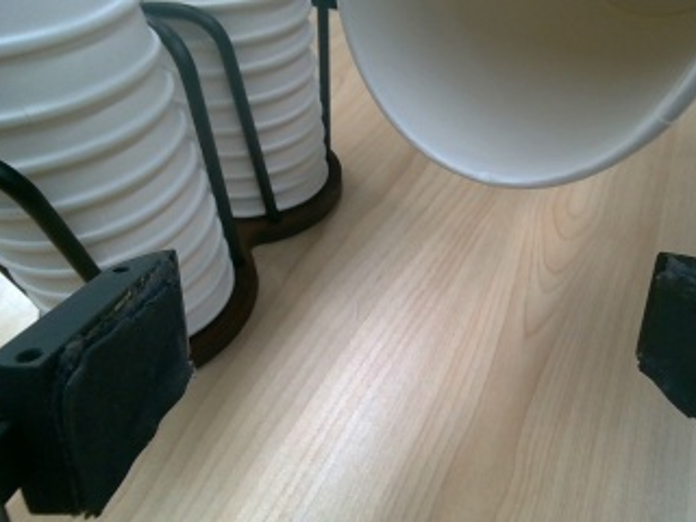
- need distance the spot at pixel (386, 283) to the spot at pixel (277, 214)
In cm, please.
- Best guess: 7.5 cm.
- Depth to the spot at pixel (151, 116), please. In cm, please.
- Looks like 15.9 cm.
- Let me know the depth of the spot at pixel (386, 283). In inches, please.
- 9.9 in.
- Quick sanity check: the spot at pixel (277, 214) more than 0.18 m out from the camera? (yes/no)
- yes
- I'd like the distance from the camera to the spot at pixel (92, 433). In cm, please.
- Roughly 6.7 cm.
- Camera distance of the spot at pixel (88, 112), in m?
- Depth: 0.142 m.
